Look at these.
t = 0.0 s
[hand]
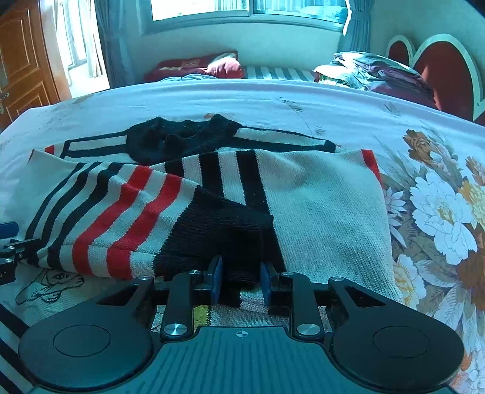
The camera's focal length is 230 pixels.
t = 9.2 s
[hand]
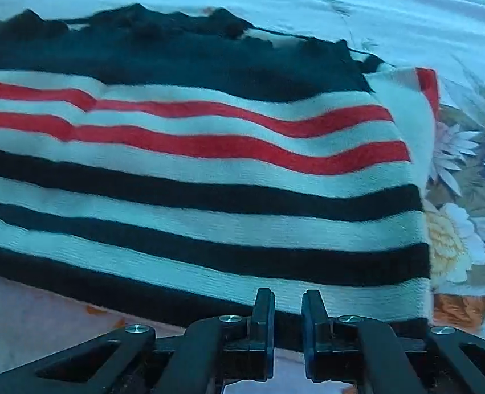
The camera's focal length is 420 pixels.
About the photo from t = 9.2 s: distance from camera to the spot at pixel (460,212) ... 23.7 centimeters
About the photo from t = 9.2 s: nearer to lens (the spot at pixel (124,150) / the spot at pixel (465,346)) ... the spot at pixel (465,346)
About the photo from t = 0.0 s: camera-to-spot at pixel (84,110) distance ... 38.5 centimeters
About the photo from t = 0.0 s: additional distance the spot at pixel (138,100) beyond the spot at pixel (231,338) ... 33.1 centimeters
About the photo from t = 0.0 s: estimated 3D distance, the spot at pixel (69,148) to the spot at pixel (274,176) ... 31.4 centimeters
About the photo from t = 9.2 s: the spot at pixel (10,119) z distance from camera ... 26.4 centimeters
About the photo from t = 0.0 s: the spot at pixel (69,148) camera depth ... 26.9 centimeters
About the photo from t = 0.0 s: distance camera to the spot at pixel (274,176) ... 21.7 centimeters
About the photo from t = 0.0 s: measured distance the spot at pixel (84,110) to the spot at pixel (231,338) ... 55.2 centimeters
